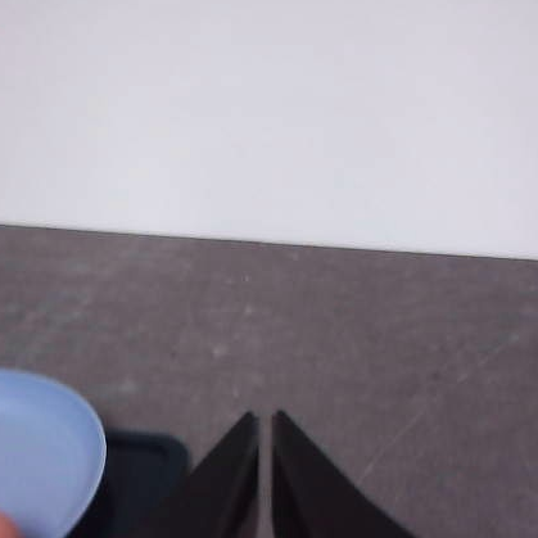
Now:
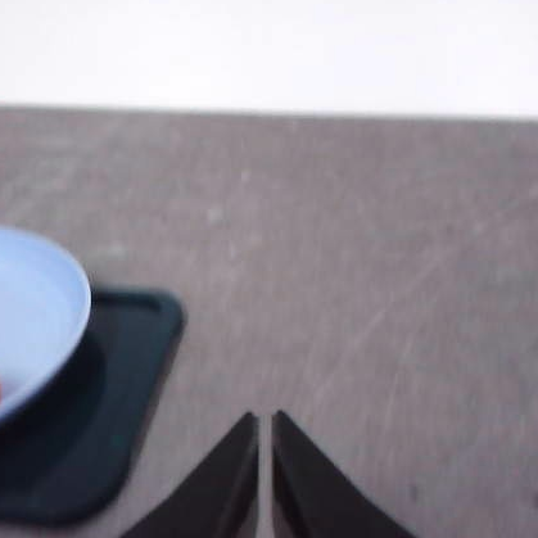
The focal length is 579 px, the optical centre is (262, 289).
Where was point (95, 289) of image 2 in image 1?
[108, 433]
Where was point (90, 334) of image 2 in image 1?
[102, 479]
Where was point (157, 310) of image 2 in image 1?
[165, 454]
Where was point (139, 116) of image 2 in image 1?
[153, 242]
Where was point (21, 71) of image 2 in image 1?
[47, 198]
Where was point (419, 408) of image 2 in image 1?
out of view
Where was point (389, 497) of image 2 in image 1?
out of view
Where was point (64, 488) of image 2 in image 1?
out of view
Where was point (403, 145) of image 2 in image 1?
[395, 283]
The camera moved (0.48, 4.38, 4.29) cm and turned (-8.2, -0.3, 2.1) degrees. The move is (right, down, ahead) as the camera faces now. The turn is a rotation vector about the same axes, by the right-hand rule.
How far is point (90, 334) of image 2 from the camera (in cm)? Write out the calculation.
Same point in image 1: (102, 479)
Lens distortion: small
With the camera's turn undone = (102, 479) rotated by (8.2, 0.3, -2.1) degrees = (116, 396)
Disparity in y = 396 − 334 = 62 px
Pixels from centre = 396 − 289 = 107 px
Depth = (focal length × move down − pixels from centre × move ahead) ÷ disparity = (579 × 4.38 − 107 × 4.29) ÷ 62 = (2536.02 − 459.03) ÷ 62 = 2076.99 ÷ 62 = 33.5 cm
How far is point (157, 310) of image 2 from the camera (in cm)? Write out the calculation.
Same point in image 1: (165, 454)
Lens distortion: small
With the camera's turn undone = (165, 454) rotated by (8.2, 0.3, -2.1) degrees = (175, 371)
Disparity in y = 371 − 310 = 61 px
Pixels from centre = 371 − 289 = 82 px
Depth = (focal length × move down − pixels from centre × move ahead) ÷ disparity = (579 × 4.38 − 82 × 4.29) ÷ 61 = (2536.02 − 351.78) ÷ 61 = 2184.24 ÷ 61 = 35.8 cm
